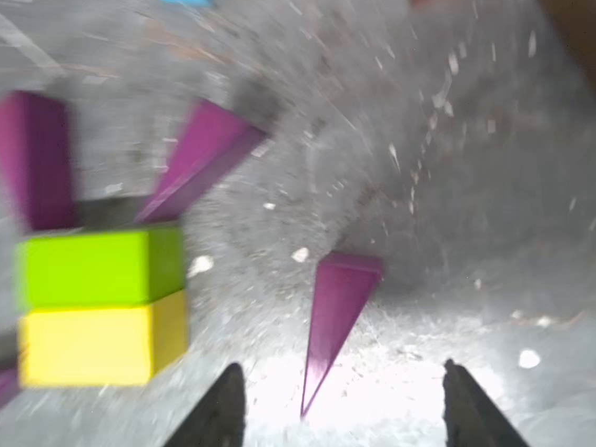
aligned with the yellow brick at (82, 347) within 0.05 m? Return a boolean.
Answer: false
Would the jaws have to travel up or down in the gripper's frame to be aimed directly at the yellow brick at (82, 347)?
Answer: The gripper should go down.
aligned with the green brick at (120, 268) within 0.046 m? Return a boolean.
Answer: false
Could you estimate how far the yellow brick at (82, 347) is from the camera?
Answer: Depth: 0.154 m.
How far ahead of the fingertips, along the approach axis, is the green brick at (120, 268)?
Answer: Close to 0.058 m.
